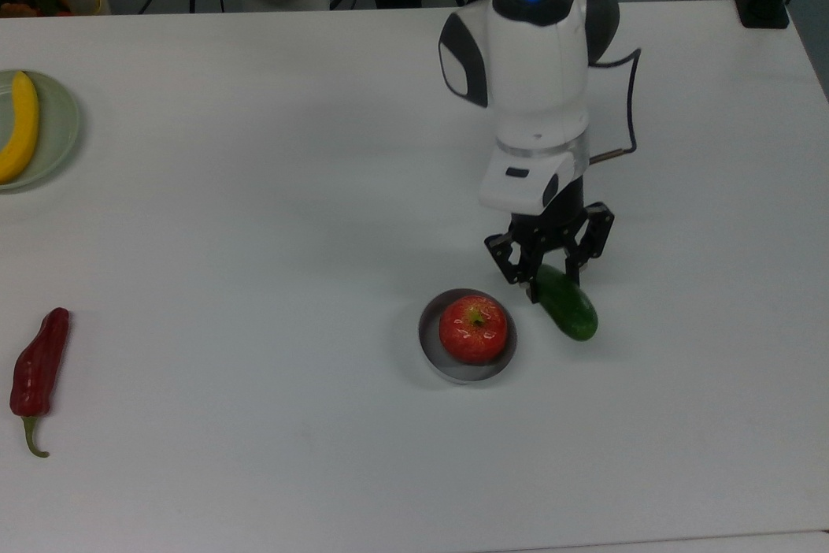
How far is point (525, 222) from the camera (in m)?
0.74
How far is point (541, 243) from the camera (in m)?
0.76
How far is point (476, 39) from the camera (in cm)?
66.0
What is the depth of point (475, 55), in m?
0.66
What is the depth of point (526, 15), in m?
0.59
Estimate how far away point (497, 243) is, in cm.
76.9
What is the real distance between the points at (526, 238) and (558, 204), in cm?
6.5
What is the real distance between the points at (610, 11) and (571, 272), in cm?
28.6
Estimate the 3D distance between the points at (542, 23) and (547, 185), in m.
0.14
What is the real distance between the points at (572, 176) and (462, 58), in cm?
15.6
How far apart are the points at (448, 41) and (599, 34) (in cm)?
15.0
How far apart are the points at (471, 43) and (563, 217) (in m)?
0.20
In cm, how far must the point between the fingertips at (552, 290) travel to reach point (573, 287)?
2.4
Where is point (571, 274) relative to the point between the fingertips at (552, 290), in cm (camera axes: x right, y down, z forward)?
1.7, -1.9, -1.7
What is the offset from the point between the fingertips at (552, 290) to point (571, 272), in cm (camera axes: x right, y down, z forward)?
1.6, -2.2, -2.0
